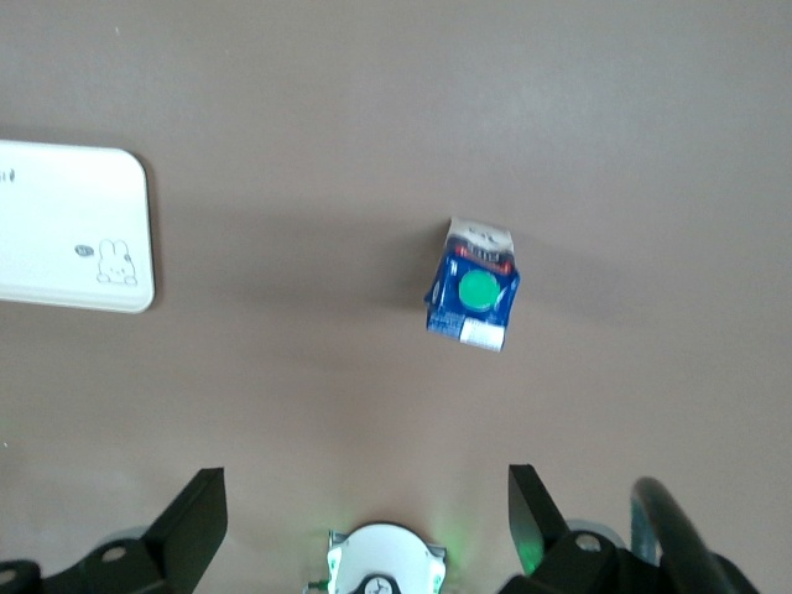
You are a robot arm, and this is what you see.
| the dark blue carton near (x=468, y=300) sideways distance from gripper (millimeters; count right as positive) | +75 |
| vertical aim offset for the dark blue carton, gripper frame (millimeters; count up as positive) | +28 |
| the dark blue carton distance along gripper axis (millimeters) | 266 |
